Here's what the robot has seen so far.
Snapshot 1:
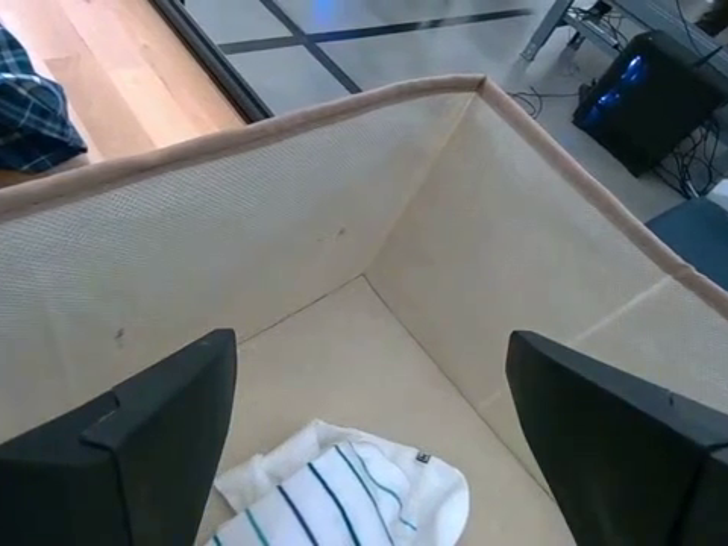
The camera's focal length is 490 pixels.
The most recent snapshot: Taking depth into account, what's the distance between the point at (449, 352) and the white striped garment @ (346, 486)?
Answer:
5.7 inches
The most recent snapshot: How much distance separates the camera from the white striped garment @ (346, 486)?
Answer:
10.9 inches
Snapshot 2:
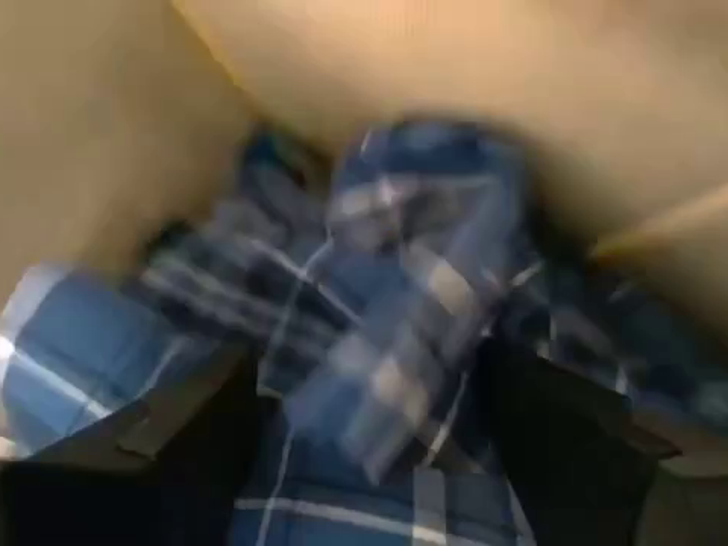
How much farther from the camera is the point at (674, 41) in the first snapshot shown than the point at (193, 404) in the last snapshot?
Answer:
90.6 inches
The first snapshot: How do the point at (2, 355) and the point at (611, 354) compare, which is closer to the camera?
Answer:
the point at (2, 355)
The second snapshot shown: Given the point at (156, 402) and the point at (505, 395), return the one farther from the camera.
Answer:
the point at (505, 395)
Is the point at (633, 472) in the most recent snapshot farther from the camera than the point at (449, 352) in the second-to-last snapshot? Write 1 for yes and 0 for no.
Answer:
0
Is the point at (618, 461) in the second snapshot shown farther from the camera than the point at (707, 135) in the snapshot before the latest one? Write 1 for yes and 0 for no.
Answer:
0
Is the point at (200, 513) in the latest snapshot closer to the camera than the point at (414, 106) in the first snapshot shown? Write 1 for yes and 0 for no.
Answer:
1
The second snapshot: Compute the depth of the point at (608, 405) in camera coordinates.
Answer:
2.9 inches
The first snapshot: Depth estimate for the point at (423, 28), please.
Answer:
105.2 inches
